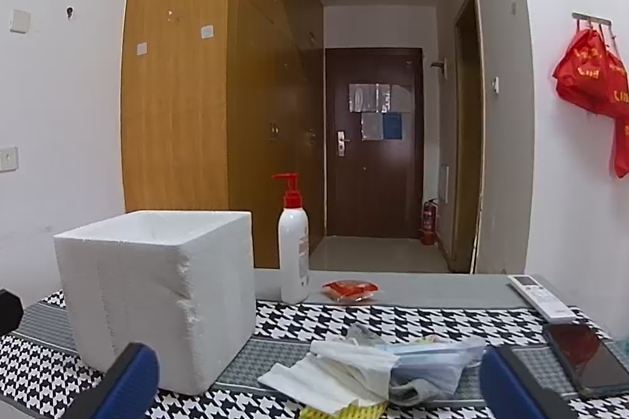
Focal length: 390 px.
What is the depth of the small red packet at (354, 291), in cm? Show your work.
Real size ≈ 8.4 cm
Opposite edges: (323, 291), (374, 291)
Size in pixels = 374 − 323 = 51 px
Distance = focal length × real size / size in pixels = 390 × 8.4 / 51 = 64.2 cm
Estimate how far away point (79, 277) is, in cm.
34.9
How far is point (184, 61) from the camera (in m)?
1.556
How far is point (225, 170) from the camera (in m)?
1.638
